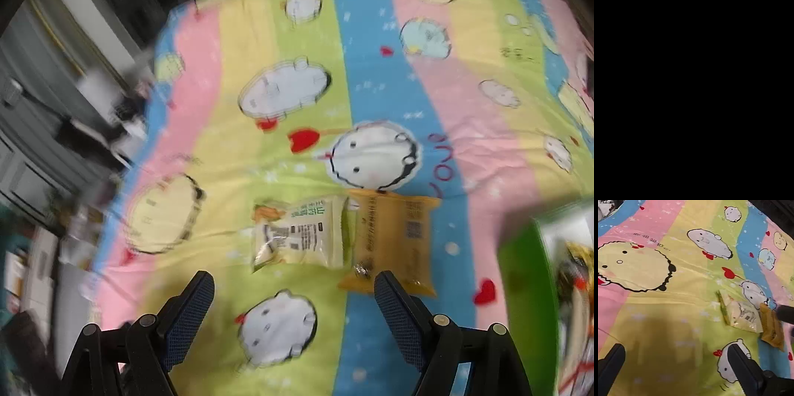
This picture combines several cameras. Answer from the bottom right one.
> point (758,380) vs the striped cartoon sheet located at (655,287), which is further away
The striped cartoon sheet located at (655,287).
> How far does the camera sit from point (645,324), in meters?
~0.159m.
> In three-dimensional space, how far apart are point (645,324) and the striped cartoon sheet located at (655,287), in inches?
~2.7in.
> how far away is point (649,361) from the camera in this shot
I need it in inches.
~5.3in.
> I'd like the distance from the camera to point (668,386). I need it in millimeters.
~127mm.
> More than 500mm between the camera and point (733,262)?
No.
